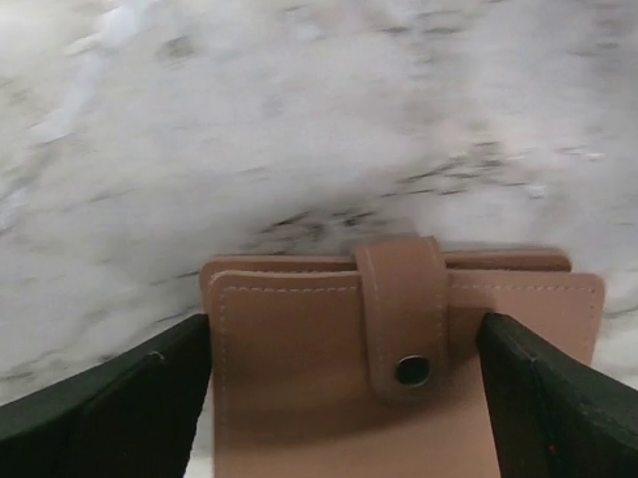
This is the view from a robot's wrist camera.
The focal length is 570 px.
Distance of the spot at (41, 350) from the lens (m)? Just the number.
0.165
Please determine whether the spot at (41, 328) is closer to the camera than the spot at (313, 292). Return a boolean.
False
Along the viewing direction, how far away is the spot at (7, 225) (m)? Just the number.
0.151
